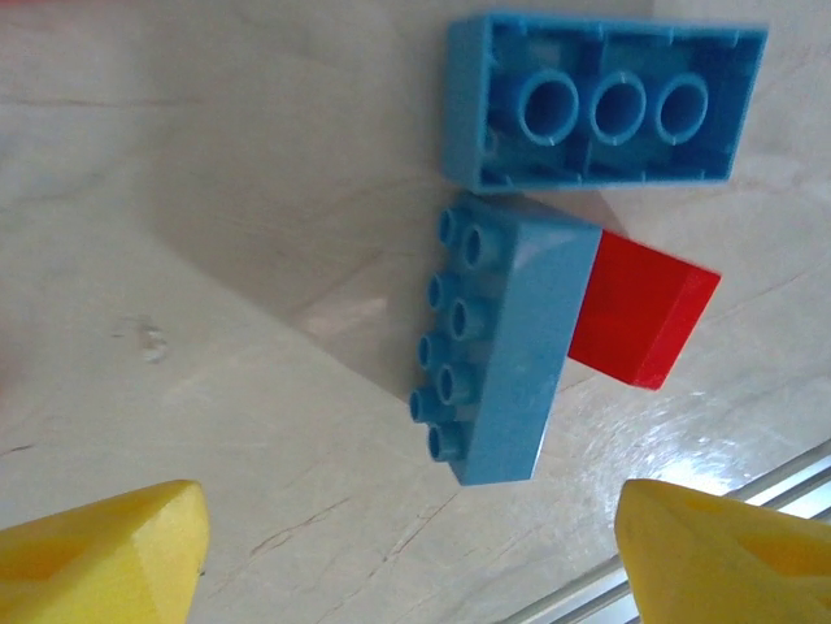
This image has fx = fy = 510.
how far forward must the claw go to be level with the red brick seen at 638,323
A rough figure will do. around 4 centimeters
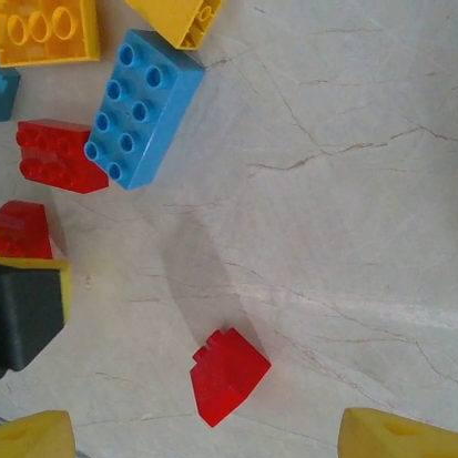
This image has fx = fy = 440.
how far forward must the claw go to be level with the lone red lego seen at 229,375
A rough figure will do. around 10 centimeters
